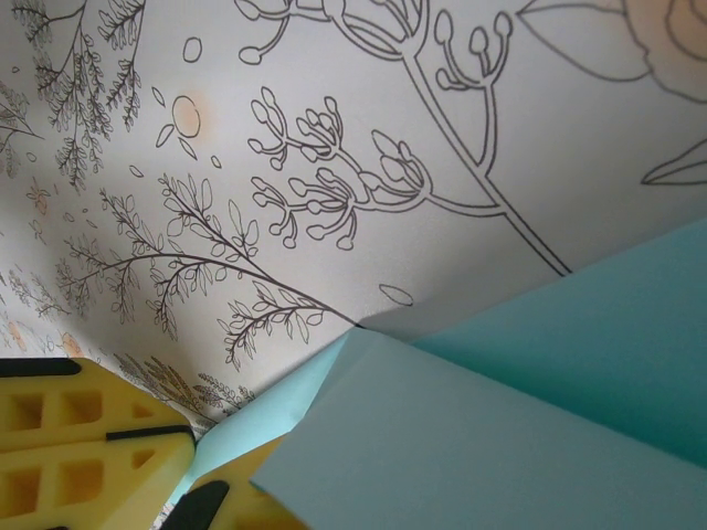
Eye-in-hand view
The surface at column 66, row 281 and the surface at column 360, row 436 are 6 inches apart.
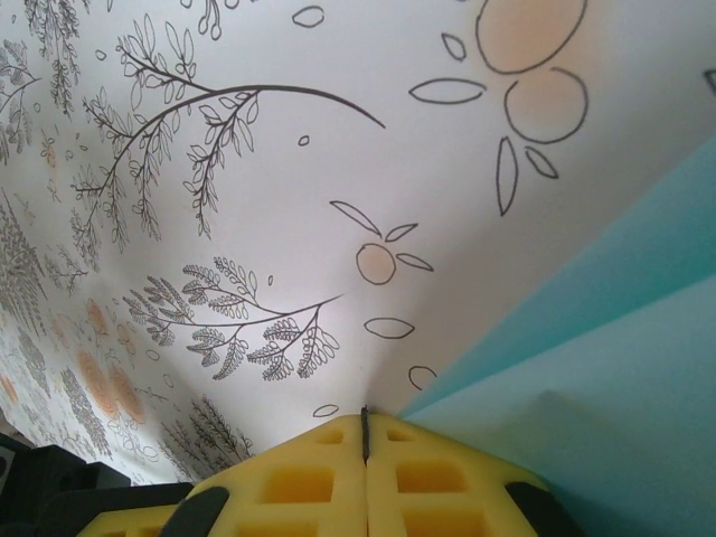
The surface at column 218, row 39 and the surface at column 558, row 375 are 3 inches apart.
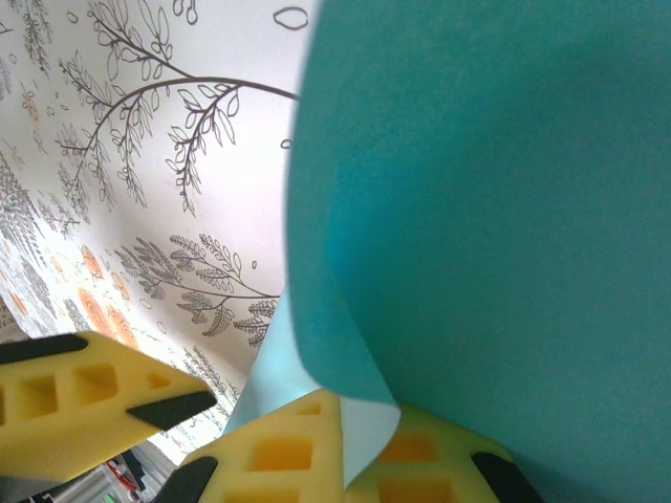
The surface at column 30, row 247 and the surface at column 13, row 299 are 12 inches apart.
